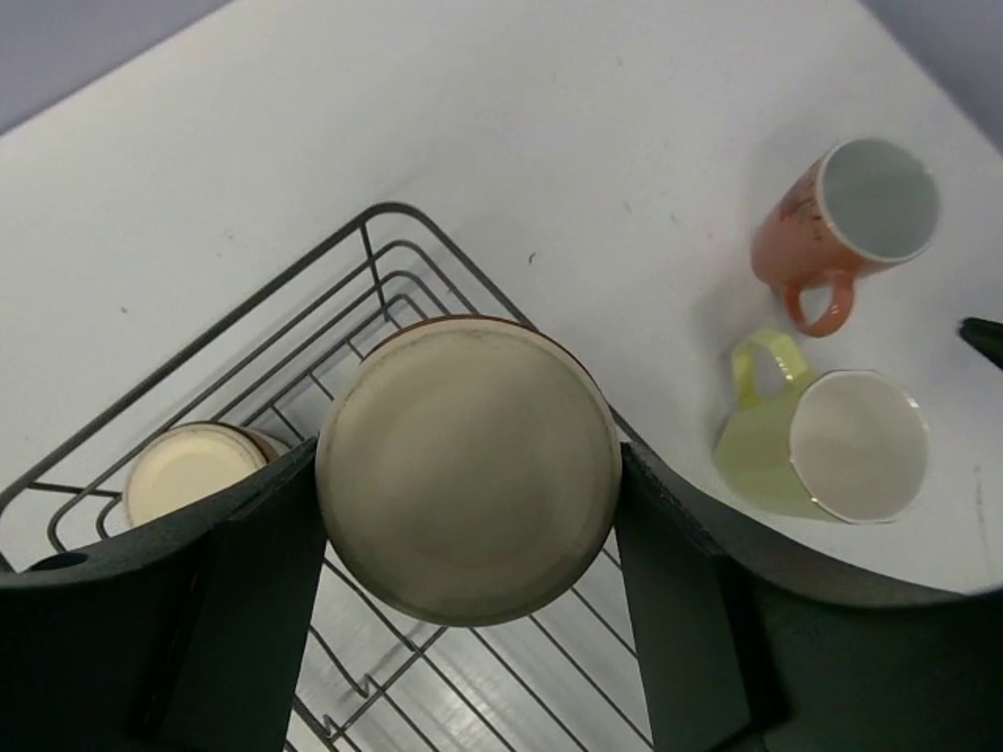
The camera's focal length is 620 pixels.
(1) Tell me how wide the salmon-pink handled mug seen at <858, 215> is.
A. 64.9 cm
B. 7.2 cm
C. 31.2 cm
D. 15.0 cm
Solution: B
(2) what depth is the pale yellow handled mug seen at <831, 450> at
A. 23.5 cm
B. 93.1 cm
C. 37.2 cm
D. 58.9 cm
Solution: C
(3) Depth reading at the salmon-pink handled mug seen at <858, 215>?
A. 41.4 cm
B. 62.8 cm
Solution: A
